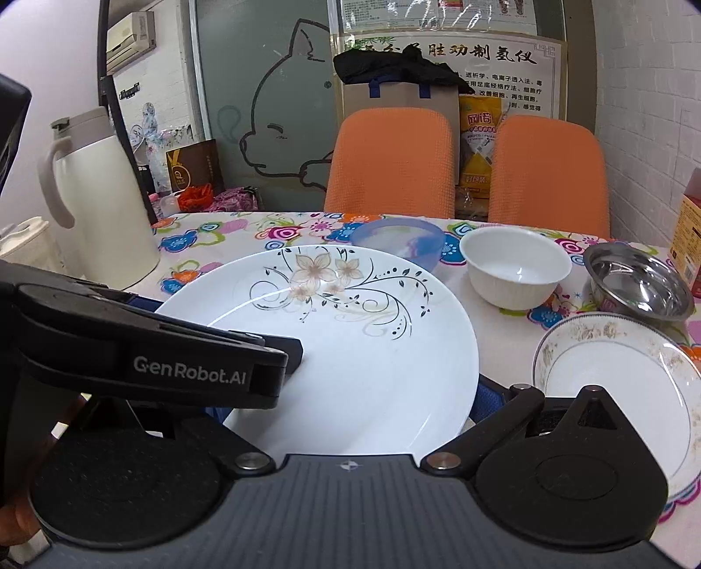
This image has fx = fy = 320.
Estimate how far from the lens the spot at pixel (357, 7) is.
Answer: It's about 0.972 meters away.
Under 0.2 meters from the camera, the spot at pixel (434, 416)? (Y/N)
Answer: Y
